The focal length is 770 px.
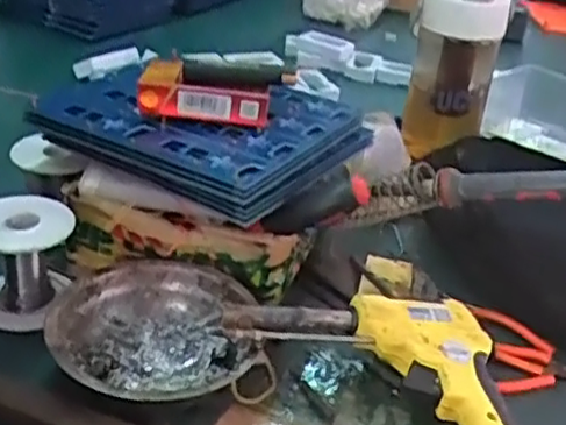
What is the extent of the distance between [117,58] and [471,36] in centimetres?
39.0

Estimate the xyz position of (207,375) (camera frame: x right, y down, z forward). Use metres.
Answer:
(-0.046, 0.099, 0.467)

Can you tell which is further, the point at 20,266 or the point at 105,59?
the point at 105,59

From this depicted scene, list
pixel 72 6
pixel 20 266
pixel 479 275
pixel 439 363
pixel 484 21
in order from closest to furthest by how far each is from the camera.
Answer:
pixel 439 363 → pixel 20 266 → pixel 479 275 → pixel 484 21 → pixel 72 6

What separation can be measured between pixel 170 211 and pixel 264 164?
0.273ft

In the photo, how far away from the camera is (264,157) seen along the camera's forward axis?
49.6 centimetres

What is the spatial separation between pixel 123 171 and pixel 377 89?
18.53 inches

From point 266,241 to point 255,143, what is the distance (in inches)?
2.62

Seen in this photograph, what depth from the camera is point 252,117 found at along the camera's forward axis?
1.742 ft

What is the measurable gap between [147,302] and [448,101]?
1.224ft

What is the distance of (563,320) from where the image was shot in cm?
52.0

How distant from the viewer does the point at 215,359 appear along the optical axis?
0.473 metres

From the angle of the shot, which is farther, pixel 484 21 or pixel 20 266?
pixel 484 21

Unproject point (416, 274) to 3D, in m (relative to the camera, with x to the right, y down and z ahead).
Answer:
(0.100, 0.046, 0.571)

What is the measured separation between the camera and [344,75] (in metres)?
0.959

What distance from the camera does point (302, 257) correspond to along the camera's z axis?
21.63 inches

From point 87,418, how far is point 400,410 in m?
0.184

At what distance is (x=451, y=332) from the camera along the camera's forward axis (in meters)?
0.482

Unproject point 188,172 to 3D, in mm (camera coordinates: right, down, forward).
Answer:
(-58, -25, 478)

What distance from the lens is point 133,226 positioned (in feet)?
1.703

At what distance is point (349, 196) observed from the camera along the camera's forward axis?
19.35 inches

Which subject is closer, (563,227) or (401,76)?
(563,227)

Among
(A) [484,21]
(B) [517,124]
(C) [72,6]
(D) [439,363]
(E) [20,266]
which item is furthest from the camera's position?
(C) [72,6]
